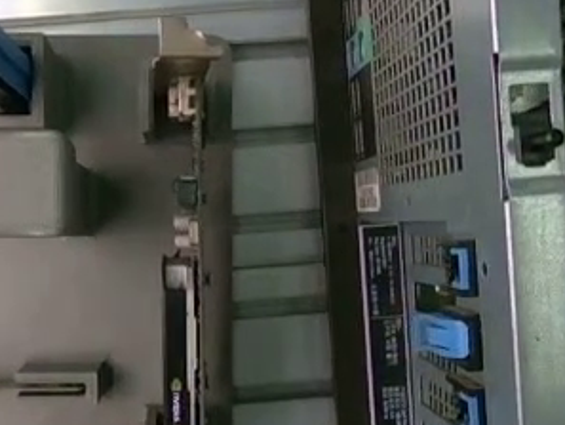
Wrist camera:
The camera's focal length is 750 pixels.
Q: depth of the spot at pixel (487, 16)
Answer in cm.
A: 19.1cm
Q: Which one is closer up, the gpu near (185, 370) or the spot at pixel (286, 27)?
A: the gpu near (185, 370)
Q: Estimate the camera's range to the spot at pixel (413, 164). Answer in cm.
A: 25.7cm
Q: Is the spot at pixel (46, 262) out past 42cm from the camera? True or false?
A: false
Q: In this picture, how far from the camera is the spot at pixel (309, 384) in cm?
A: 35.2cm
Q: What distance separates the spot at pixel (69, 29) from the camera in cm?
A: 34.1cm
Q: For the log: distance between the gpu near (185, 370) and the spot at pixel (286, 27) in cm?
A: 17.0cm
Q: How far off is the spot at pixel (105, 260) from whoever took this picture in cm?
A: 33.6cm
